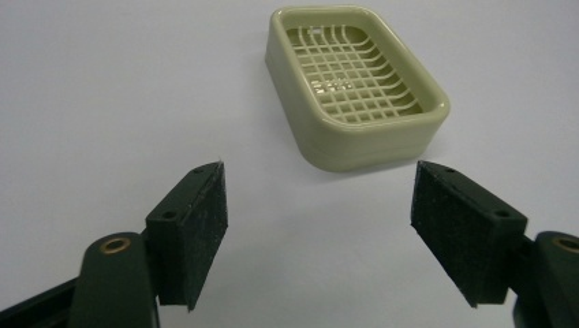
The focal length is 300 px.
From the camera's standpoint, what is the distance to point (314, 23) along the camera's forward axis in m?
0.220

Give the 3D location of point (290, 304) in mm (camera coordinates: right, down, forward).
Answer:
(0, 61, 129)

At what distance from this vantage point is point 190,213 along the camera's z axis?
72 mm

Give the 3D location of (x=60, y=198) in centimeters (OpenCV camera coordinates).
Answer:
(-11.3, 1.7, 14.5)

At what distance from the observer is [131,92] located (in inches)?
7.53

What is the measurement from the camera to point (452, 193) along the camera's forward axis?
0.266 ft

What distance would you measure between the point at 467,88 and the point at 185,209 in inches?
9.56

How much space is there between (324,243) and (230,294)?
5.0 cm

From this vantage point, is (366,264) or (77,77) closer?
(366,264)

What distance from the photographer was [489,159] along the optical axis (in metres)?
0.192

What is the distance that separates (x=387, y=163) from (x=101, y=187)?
15.9 centimetres

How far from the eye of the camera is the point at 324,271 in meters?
0.139

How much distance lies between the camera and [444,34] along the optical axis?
27.8cm

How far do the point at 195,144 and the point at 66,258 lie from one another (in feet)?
0.268

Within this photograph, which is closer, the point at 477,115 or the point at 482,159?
the point at 482,159

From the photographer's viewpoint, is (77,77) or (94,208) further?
(77,77)

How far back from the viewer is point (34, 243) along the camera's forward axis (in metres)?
0.131
